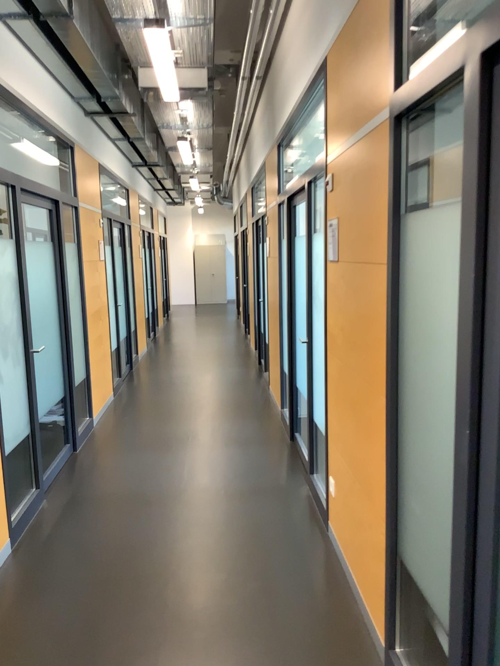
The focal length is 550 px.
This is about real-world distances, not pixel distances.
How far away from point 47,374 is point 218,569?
2023mm

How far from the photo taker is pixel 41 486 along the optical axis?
368 centimetres

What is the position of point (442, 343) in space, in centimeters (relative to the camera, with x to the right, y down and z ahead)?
(53, 5, 152)

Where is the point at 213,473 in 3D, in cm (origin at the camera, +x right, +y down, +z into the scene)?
(-26, 109, 407)

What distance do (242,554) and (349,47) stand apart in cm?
255

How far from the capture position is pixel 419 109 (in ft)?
6.08

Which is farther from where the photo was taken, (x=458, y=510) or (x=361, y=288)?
(x=361, y=288)

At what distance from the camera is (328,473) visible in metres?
3.00

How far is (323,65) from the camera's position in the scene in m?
3.13

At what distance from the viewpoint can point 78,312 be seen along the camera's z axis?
4.65 meters

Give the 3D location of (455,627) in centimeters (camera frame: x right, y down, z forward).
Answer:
(54, 79, 145)

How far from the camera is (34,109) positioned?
3768 millimetres

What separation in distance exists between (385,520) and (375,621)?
0.50m

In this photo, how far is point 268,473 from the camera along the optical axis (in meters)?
4.08

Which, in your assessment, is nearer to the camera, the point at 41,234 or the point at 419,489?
the point at 419,489

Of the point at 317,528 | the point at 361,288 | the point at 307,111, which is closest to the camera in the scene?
the point at 361,288

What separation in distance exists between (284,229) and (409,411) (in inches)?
117

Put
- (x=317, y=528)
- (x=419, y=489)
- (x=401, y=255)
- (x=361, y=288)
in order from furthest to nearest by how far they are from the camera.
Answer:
1. (x=317, y=528)
2. (x=361, y=288)
3. (x=401, y=255)
4. (x=419, y=489)

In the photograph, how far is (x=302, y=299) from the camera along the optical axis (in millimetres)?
4379

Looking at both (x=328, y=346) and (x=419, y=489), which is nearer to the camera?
(x=419, y=489)

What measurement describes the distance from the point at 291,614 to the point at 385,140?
2035 mm

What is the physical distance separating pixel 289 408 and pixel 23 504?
2.39 meters

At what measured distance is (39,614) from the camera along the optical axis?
2.51m
